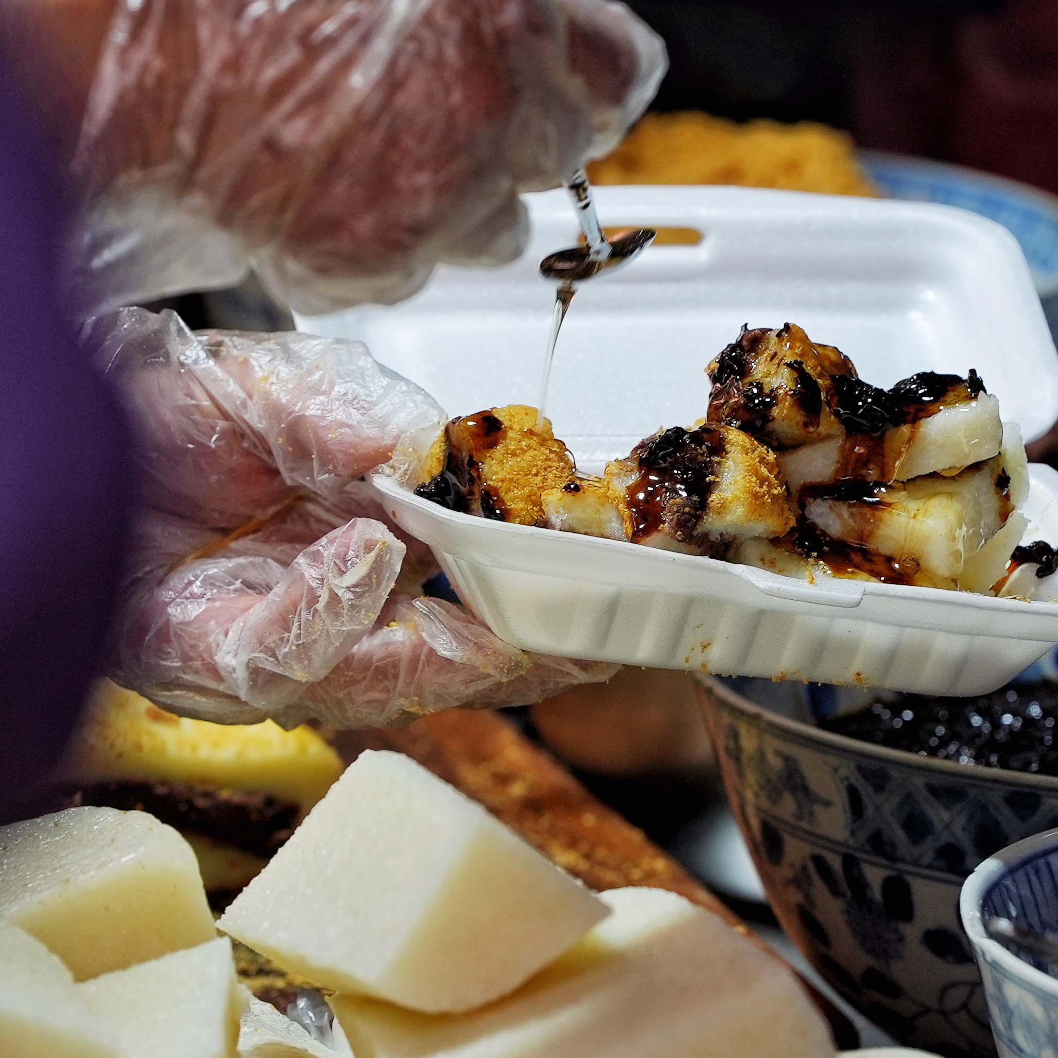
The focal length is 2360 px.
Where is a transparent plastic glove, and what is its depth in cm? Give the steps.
Pixel: (339, 94)
Opposite edges: (81, 159), (640, 24)
Size in the image = sqrt((640 - 81)^2 + (159 - 24)^2) = 575 px
Real size ≈ 11.3 cm
Distance from the camera = focal length * real size / size in the image = 2360 * 11.3 / 575 = 46.4 cm
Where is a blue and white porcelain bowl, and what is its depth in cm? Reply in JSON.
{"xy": [882, 852], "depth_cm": 52.0}
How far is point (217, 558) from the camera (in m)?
0.546
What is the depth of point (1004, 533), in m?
0.500
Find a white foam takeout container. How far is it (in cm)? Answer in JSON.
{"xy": [662, 380], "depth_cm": 59.5}
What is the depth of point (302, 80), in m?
0.459
